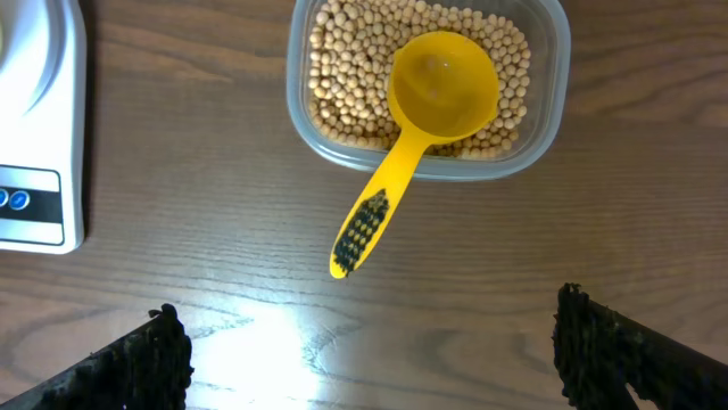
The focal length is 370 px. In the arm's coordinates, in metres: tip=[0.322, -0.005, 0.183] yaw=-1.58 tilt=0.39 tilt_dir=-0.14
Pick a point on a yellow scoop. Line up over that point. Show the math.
Yellow scoop: at (444, 79)
Where the gripper would land: (350, 258)
Gap right in the image ≈ 0.057 m
Gap up in the image ≈ 0.105 m
Image right, in the arm's axes = (cos(yaw), sin(yaw)) = (cos(-1.58), sin(-1.58)) = (-0.009, -1.000)
Image up, in the arm's axes = (-sin(yaw), cos(yaw)) = (1.000, -0.009)
Move = gap right * image right + gap up * image up = 0.057 * (-0.009, -1.000) + 0.105 * (1.000, -0.009) = (0.104, -0.058) m
New position = tip + move = (0.322, -0.005) + (0.104, -0.058) = (0.426, -0.063) m
Length of the move = sqrt(0.104^2 + (-0.058)^2) = 0.119 m
Already lined up (within 0.02 m)? 0.119 >= 0.02, so no
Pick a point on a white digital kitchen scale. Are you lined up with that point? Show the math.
White digital kitchen scale: at (41, 23)
Where the gripper would land: (350, 258)
Gap right in the image ≈ -0.193 m
Gap up in the image ≈ 0.140 m
Image right, in the arm's axes = (cos(yaw), sin(yaw)) = (cos(-1.58), sin(-1.58)) = (-0.009, -1.000)
Image up, in the arm's axes = (-sin(yaw), cos(yaw)) = (1.000, -0.009)
Move = gap right * image right + gap up * image up = -0.193 * (-0.009, -1.000) + 0.140 * (1.000, -0.009) = (0.142, 0.192) m
New position = tip + move = (0.322, -0.005) + (0.142, 0.192) = (0.464, 0.187) m
Length of the move = sqrt(0.142^2 + 0.192^2) = 0.239 m
Lined up (within 0.02 m)? 0.239 >= 0.02, so no
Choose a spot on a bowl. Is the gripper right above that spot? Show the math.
Bowl: at (537, 16)
Where the gripper would land: (350, 258)
Gap right in the image ≈ 0.110 m
Gap up in the image ≈ 0.139 m
Image right, in the arm's axes = (cos(yaw), sin(yaw)) = (cos(-1.58), sin(-1.58)) = (-0.009, -1.000)
Image up, in the arm's axes = (-sin(yaw), cos(yaw)) = (1.000, -0.009)
Move = gap right * image right + gap up * image up = 0.110 * (-0.009, -1.000) + 0.139 * (1.000, -0.009) = (0.138, -0.111) m
New position = tip + move = (0.322, -0.005) + (0.138, -0.111) = (0.460, -0.116) m
Length of the move = sqrt(0.138^2 + (-0.111)^2) = 0.177 m
Lined up (within 0.02 m)? 0.177 >= 0.02, so no
